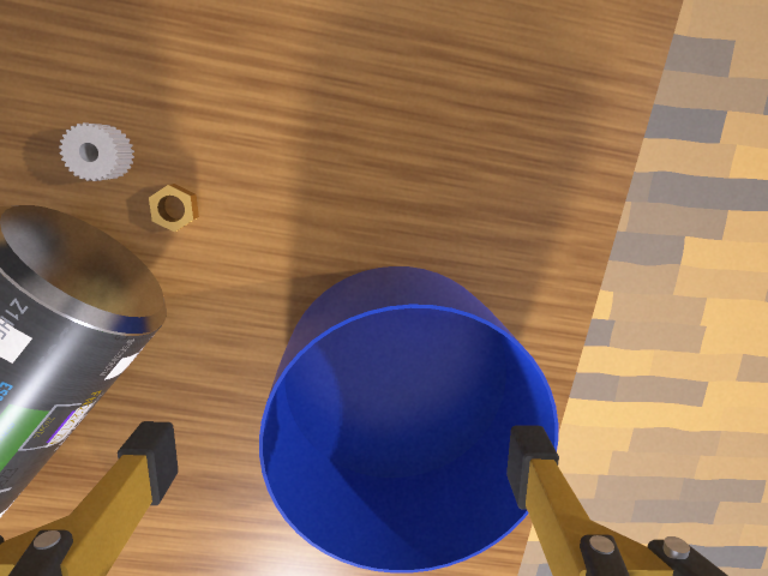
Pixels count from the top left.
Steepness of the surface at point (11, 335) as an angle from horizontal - 6 deg
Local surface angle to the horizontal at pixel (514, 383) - 88 deg
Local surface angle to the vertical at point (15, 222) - 0 deg
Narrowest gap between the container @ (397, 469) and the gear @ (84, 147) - 90 mm
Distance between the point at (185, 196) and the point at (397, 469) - 152 mm
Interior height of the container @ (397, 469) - 55 mm
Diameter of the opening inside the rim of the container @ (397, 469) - 100 mm
